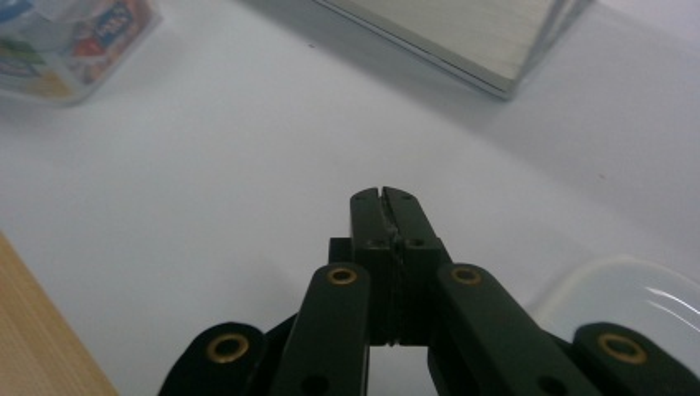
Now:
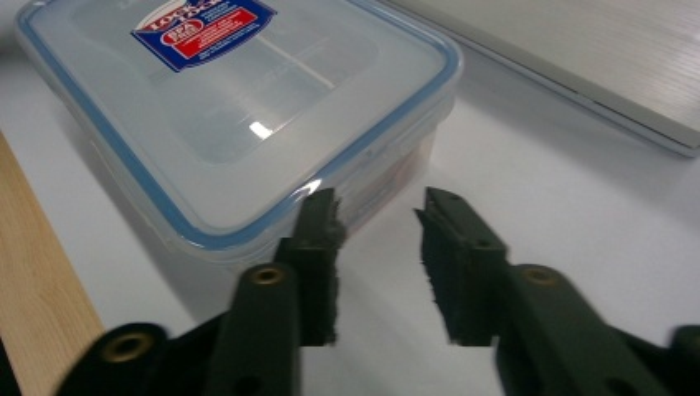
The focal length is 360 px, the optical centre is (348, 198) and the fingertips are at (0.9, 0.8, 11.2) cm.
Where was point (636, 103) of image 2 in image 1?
[466, 58]
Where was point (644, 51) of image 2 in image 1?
[478, 21]
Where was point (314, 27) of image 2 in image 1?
out of view
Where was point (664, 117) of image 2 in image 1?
[486, 69]
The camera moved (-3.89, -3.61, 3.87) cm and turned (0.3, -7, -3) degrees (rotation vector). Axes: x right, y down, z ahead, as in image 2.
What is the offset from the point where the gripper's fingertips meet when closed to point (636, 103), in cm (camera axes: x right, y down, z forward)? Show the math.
Same point in image 1: (466, 58)
Lens distortion: small
Without the rotation = (466, 58) rotated by (-0.3, 7, 3) degrees = (524, 61)
Shift in x = 524 - 636 = -112 px
Pixels from centre = 524 - 348 = 176 px
Depth = (focal length * move right - pixels from centre * move ahead) / shift = (360 * (-3.89) - 176 * 3.87) / (-112) = (-1400.4 - 681.12) / (-112) = -2081.52 / (-112) = 18.6 cm
Right of the camera ≈ 15.1 cm
Down from the camera ≈ -5.0 cm
From the fingertips = (right, down, depth) - fingertips = (15.1, -5.0, 18.6) - (0.9, 0.8, 11.2) = (14.2, -5.8, 7.4) cm
Between the fingers? no
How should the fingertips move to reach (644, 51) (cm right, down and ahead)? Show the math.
Same point in image 1: (478, 21)
Lens distortion: small
Without the rotation = (478, 21) rotated by (-0.3, 7, 3) degrees = (540, 22)
Shift in x = 540 - 644 = -104 px
Pixels from centre = 540 - 348 = 192 px
Depth = (focal length * move right - pixels from centre * move ahead) / shift = (360 * (-3.89) - 192 * 3.87) / (-104) = (-1400.4 - 743.04) / (-104) = -2143.44 / (-104) = 20.6 cm
Right of the camera ≈ 17.2 cm
Down from the camera ≈ -8.5 cm
From the fingertips = (right, down, depth) - fingertips = (17.2, -8.5, 20.6) - (0.9, 0.8, 11.2) = (16.3, -9.3, 9.4) cm
Between the fingers? no
